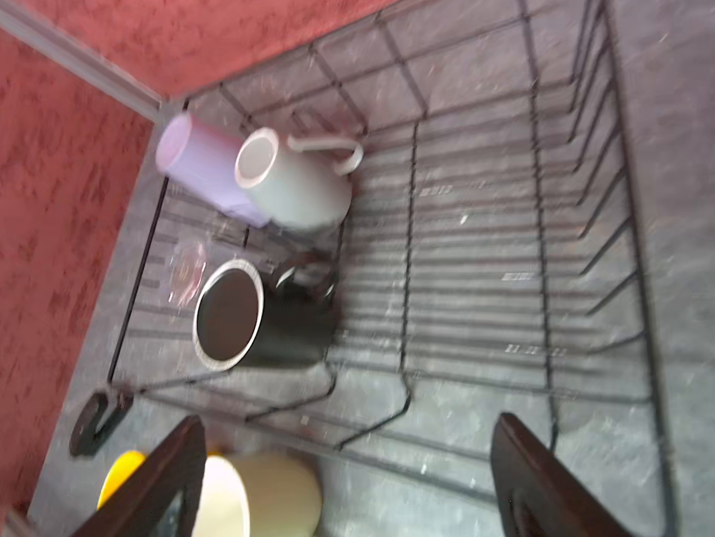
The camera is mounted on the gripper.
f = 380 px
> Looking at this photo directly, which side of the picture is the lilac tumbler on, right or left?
Left
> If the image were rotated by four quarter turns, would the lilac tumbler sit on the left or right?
Left
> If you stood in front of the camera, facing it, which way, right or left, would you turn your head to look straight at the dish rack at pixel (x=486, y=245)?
Left
